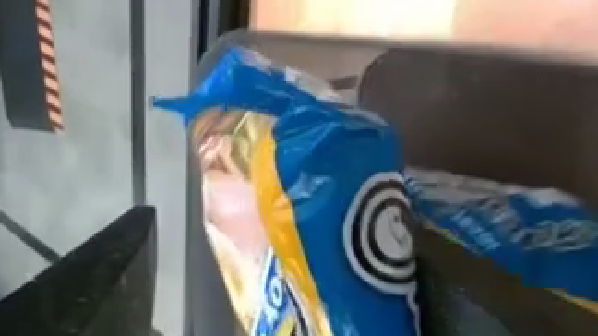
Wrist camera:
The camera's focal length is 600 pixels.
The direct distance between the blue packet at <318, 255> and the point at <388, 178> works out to 16mm.
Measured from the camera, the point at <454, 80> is 219mm away.
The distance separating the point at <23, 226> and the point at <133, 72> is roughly 1121mm.
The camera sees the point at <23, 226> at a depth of 2430mm.
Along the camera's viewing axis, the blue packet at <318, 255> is 91mm out.
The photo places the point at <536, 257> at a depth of 152mm.
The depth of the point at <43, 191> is 2252mm.
